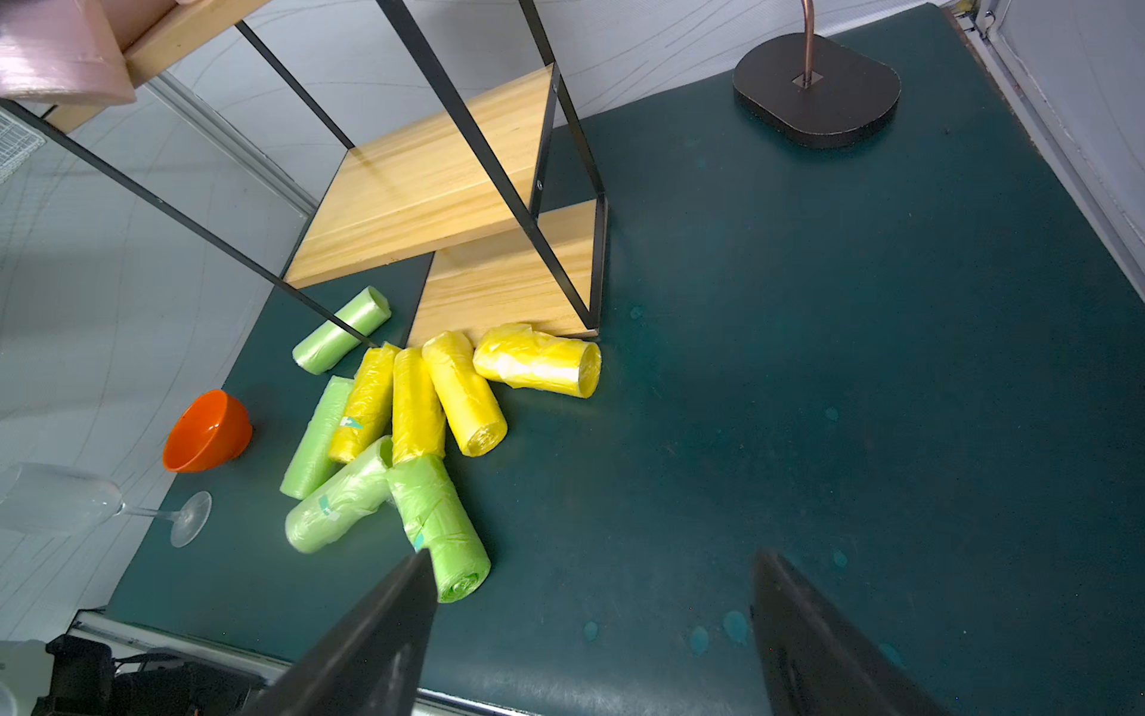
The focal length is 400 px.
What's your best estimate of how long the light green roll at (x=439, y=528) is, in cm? 13.2
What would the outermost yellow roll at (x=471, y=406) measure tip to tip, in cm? 14.3
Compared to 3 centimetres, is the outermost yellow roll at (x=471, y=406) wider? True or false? true
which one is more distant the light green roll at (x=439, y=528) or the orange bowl orange bowl
